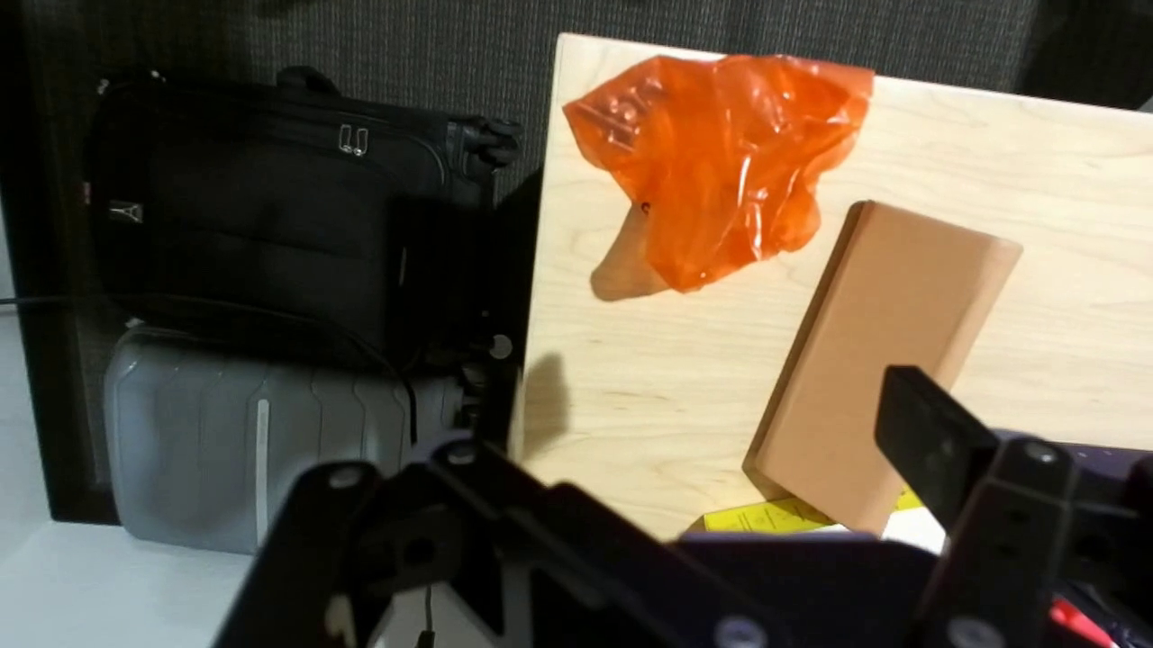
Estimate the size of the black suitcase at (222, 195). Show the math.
Actual span ≈ 50.1 cm
Edge pixels: (85, 162), (476, 256)
Span in the image = √((476 - 85)² + (256 - 162)²) = 402 px
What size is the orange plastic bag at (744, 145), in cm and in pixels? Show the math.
Actual span ≈ 12.0 cm
Edge pixels: (625, 192), (869, 97)
Span in the image = √((869 - 625)² + (192 - 97)²) = 262 px
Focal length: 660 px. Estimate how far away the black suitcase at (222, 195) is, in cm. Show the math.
Depth = focal length · actual span / span in the image = 660 · 50.1 / 402 = 82.3 cm
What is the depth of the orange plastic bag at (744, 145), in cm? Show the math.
Depth = focal length · actual span / span in the image = 660 · 12.0 / 262 = 30.2 cm
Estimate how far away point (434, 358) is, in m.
0.957
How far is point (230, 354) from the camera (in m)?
0.958
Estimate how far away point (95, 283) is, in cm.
104.2
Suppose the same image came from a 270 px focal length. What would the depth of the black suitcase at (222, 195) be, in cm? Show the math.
Depth = focal length · actual span / span in the image = 270 · 50.1 / 402 = 33.6 cm
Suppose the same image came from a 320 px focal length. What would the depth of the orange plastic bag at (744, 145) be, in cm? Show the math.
Depth = focal length · actual span / span in the image = 320 · 12.0 / 262 = 14.7 cm
